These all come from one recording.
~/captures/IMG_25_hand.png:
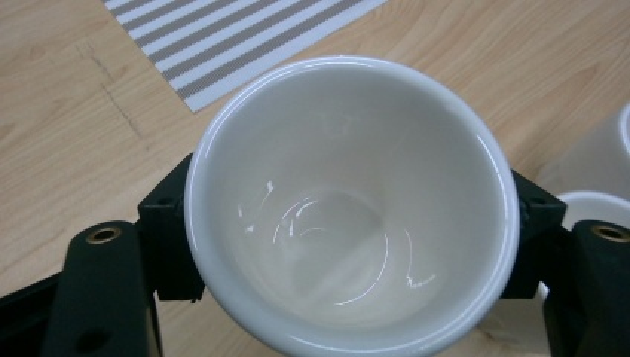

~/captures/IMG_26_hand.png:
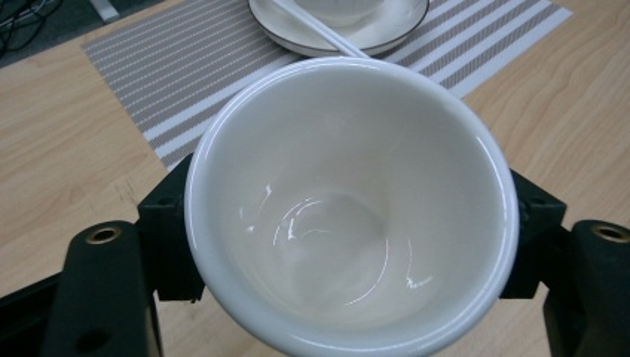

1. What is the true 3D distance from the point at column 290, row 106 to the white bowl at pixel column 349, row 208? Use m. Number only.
0.039
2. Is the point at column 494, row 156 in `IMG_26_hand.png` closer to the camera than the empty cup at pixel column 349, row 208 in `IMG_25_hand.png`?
yes
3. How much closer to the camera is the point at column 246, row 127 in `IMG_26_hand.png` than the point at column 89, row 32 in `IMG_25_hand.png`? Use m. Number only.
0.176
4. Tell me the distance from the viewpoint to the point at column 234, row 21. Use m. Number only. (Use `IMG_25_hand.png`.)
0.270
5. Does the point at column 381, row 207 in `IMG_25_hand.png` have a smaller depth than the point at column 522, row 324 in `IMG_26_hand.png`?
yes
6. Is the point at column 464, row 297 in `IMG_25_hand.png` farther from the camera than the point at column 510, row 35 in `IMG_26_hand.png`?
no
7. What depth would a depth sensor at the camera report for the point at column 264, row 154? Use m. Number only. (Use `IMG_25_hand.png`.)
0.093
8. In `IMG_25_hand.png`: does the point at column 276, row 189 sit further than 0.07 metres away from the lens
yes
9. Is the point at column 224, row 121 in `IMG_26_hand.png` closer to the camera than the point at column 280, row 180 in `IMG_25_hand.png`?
yes
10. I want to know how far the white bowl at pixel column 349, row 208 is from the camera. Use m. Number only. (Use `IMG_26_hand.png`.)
0.106
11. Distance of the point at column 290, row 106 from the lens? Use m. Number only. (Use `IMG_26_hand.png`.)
0.089
